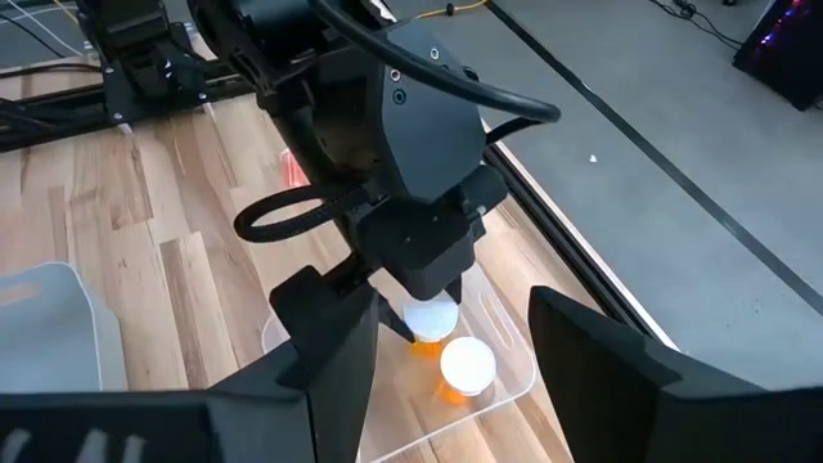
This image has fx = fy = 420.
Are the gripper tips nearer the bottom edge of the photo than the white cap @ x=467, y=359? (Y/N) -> N.
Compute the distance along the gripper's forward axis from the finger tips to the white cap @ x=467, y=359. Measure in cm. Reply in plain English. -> Only counting the approach direction, the white cap @ x=467, y=359 is forward of the fingertip plane by 18.8cm.
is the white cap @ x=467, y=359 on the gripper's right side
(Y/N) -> Y
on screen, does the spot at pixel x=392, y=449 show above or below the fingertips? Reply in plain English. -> The spot at pixel x=392, y=449 appears below the fingertips in the image.
